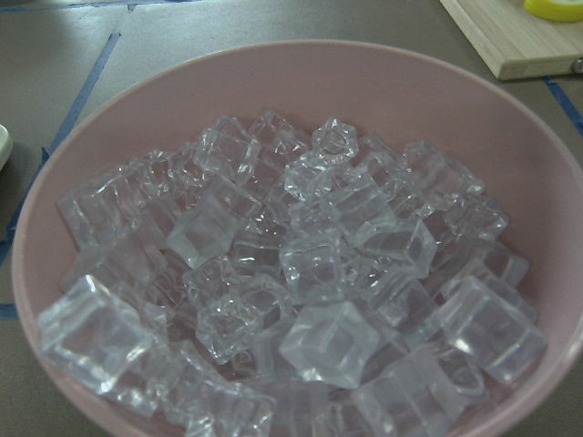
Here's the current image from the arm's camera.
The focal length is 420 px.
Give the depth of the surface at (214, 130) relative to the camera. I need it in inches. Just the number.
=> 8.5
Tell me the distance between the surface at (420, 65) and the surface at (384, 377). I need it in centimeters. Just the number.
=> 14.4
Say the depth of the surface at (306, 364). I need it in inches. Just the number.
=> 5.4
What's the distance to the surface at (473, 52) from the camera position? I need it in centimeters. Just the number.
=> 38.9
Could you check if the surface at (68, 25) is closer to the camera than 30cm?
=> Nope.
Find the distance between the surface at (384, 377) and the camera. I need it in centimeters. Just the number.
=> 12.7
